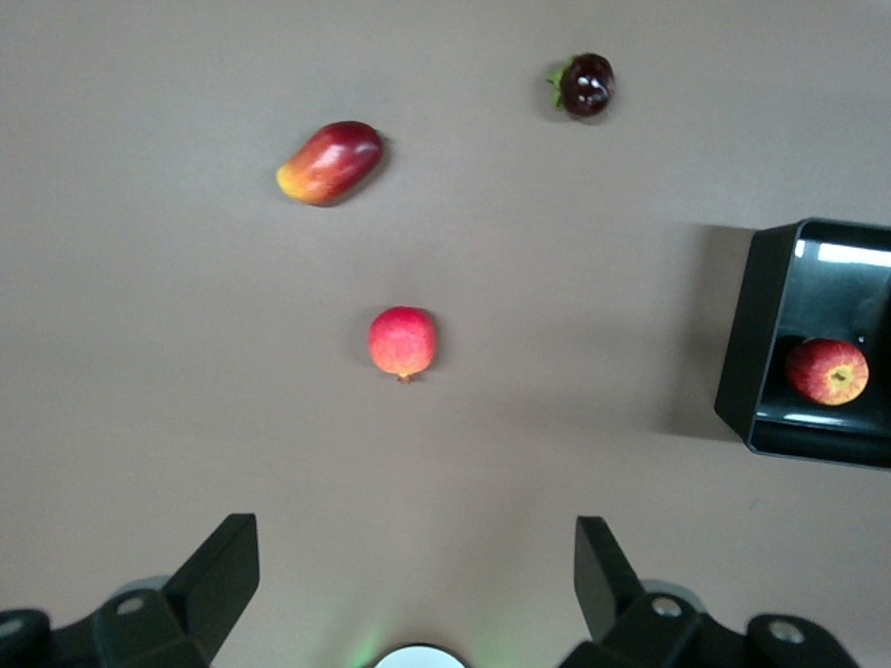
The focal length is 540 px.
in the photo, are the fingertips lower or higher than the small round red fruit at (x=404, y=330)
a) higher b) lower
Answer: b
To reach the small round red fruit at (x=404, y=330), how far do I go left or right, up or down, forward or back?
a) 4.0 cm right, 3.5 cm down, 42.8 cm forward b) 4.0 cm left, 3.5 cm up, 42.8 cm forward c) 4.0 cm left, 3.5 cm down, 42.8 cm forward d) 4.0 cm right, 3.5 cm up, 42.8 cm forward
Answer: b
